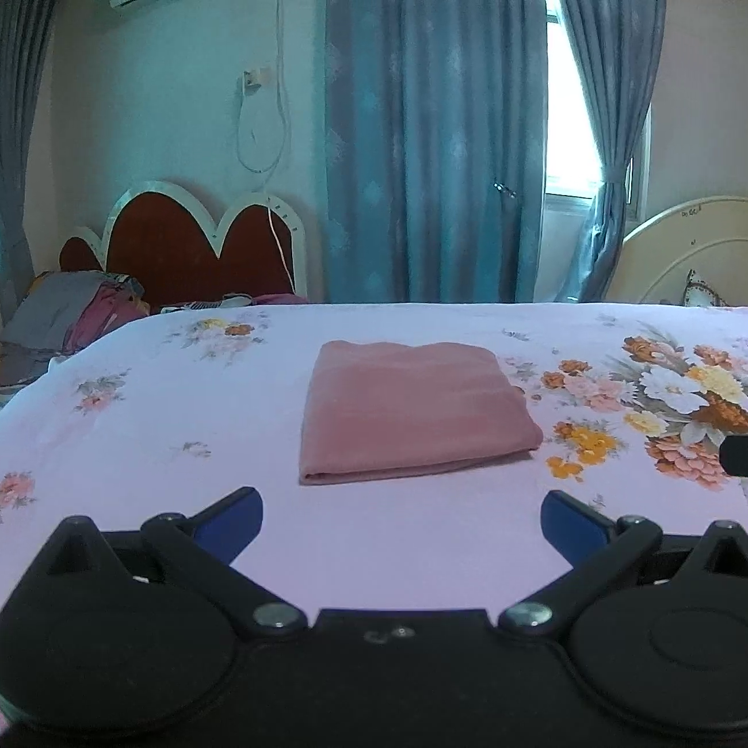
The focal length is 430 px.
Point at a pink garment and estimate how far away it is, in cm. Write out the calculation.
Pixel: (414, 412)
Opposite edges: (303, 413), (526, 402)
Apparent span = √((526 − 303)² + (413 − 402)²) = 223 px
Real span ≈ 25.7 cm
Distance from the camera = focal length × real span / apparent span = 430 × 25.7 / 223 = 49.6 cm
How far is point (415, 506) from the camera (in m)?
0.349
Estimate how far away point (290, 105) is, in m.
1.422
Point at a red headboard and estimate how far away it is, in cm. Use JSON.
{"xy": [195, 248], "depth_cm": 163.8}
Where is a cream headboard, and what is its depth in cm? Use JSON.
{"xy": [719, 254], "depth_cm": 151.8}
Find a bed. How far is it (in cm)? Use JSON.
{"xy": [184, 403], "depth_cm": 49.8}
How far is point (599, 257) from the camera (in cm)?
153.9
